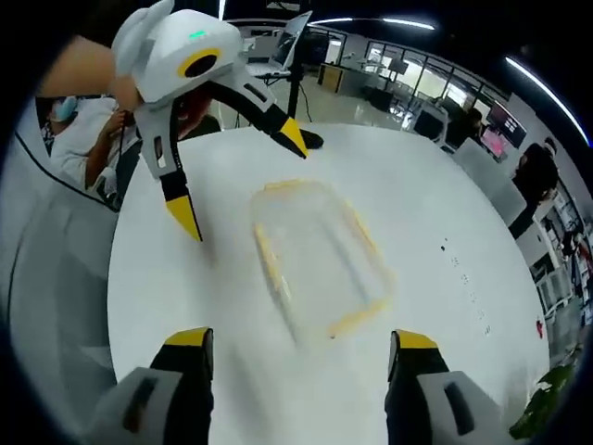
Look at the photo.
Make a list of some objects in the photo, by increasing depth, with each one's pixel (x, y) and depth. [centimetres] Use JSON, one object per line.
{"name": "clear plastic container", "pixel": [325, 273], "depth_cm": 25.8}
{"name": "white chair", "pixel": [430, 120], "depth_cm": 237.9}
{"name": "office desk", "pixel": [342, 81], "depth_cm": 314.9}

